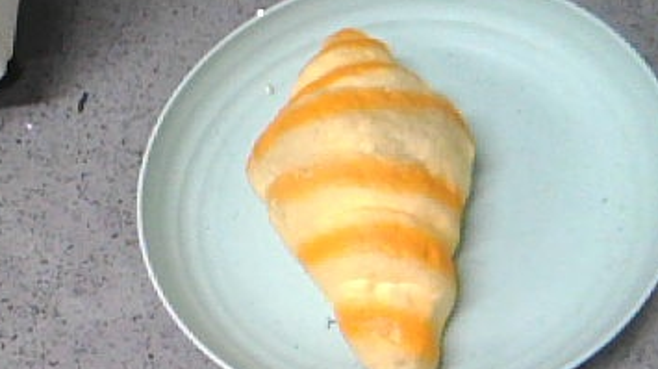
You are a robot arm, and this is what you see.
Prompt: Is the breadth of the bread smaller than 10cm?
Response: Yep

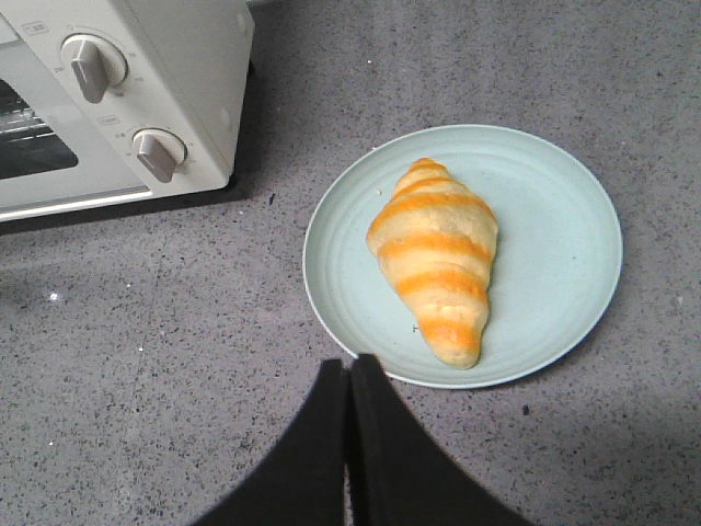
Prompt: Is the breadth of the pale green plate smaller than 9.9cm?
Response: Nope

